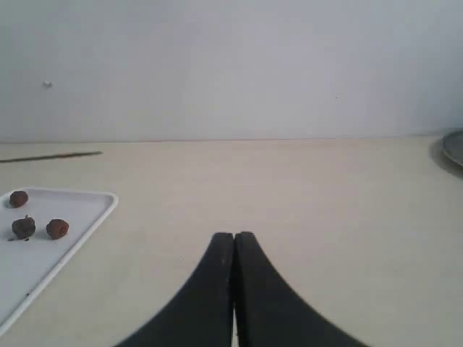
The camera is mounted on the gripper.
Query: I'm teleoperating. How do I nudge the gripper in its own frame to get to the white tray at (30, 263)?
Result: left by 23.2 centimetres, then down by 18.7 centimetres, then forward by 25.3 centimetres
